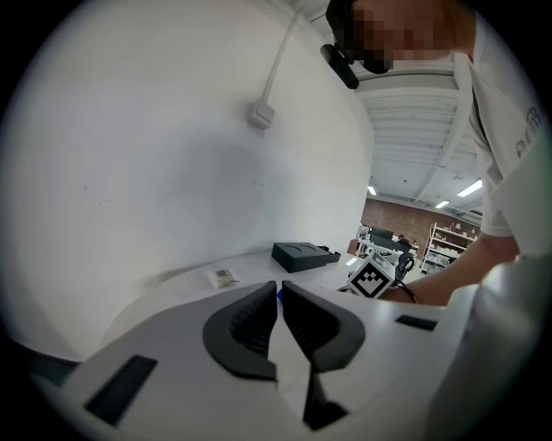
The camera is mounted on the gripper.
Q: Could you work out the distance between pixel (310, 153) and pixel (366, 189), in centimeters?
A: 150.7 centimeters
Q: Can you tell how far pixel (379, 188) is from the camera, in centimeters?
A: 430.3 centimeters
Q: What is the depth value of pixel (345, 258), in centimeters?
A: 75.2 centimeters
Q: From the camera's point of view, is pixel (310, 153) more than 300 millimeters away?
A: yep
